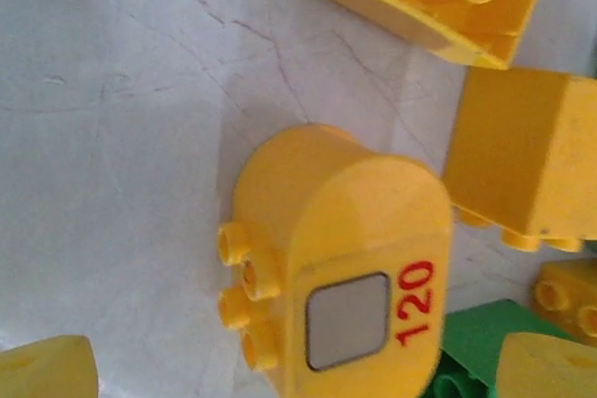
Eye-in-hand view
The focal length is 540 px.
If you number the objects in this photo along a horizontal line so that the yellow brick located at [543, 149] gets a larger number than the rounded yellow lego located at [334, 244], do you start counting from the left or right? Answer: left
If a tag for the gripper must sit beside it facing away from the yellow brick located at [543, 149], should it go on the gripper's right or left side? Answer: left
